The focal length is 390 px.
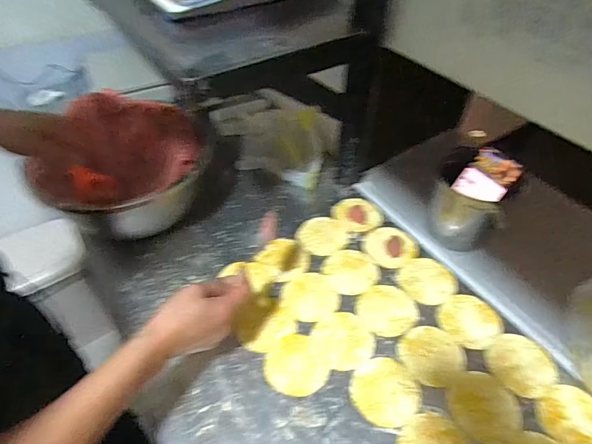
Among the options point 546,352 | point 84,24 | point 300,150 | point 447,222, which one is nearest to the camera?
point 546,352

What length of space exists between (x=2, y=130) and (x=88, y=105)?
5.21 inches

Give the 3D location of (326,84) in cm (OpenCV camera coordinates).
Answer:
(4.8, -21.8, 61.8)

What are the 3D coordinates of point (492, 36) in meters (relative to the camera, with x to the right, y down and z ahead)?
(0.235, -0.221, 0.463)

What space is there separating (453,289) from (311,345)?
0.242m

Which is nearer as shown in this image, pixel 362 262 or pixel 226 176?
pixel 362 262

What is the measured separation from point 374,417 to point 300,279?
8.76 inches

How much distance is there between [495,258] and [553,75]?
1.009 feet

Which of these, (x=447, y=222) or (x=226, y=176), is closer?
(x=447, y=222)

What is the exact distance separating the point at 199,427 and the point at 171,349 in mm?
134

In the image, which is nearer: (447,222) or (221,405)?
(221,405)

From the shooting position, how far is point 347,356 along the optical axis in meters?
0.532

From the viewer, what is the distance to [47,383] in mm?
487

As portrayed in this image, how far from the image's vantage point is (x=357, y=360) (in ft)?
1.730

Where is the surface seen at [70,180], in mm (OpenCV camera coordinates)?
(-308, -56, 532)

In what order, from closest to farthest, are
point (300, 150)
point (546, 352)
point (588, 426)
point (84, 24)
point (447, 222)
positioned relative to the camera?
point (588, 426) → point (546, 352) → point (447, 222) → point (300, 150) → point (84, 24)

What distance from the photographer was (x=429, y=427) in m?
0.473

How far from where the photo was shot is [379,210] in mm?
725

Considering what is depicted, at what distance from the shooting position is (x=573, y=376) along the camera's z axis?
51.5 centimetres

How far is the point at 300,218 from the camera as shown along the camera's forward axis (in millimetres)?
714

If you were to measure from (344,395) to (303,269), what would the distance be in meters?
0.203

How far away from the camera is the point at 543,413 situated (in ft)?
1.594

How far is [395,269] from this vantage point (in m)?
0.630
